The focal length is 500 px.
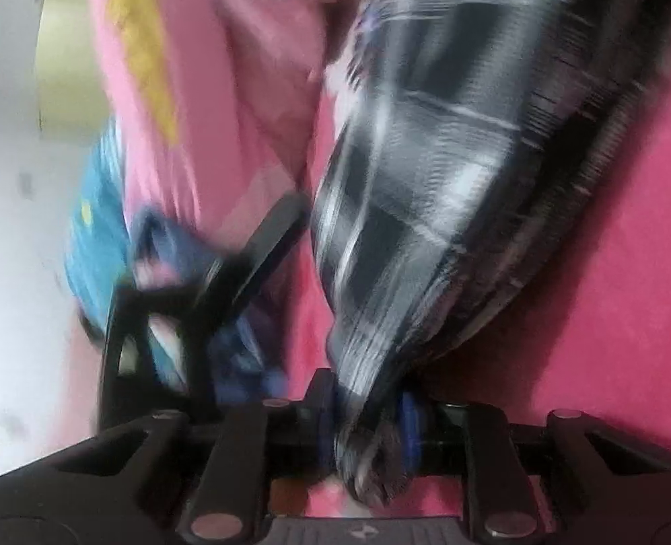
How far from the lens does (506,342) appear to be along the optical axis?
0.507 feet

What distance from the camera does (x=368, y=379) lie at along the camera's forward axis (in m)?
0.121

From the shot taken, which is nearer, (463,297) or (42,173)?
(463,297)

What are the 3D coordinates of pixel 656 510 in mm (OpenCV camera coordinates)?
(44, 34, 54)

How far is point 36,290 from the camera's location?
66.35 inches

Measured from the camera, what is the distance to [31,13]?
2.142 metres

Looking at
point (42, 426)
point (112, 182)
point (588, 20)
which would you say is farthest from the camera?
point (42, 426)

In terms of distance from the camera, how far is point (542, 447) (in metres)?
0.081

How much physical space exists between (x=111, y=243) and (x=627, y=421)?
1135 millimetres

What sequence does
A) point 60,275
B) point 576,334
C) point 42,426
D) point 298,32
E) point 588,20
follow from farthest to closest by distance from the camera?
point 60,275 > point 42,426 > point 298,32 > point 576,334 > point 588,20

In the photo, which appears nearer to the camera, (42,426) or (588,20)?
(588,20)

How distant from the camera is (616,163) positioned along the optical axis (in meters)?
0.115

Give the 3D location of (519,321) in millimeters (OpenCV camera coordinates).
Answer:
(57, 16, 150)

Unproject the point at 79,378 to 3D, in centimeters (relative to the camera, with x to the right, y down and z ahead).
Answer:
(-85.3, 35.2, 149.4)

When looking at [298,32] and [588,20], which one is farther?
[298,32]

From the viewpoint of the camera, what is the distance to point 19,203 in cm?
194.2

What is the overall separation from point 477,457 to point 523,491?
11mm

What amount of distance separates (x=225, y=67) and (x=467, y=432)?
1.966 ft

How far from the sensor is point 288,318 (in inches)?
25.09

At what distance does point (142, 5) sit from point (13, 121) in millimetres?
2369

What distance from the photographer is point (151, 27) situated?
1.781ft

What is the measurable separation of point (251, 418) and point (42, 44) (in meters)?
2.533

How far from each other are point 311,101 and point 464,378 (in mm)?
539
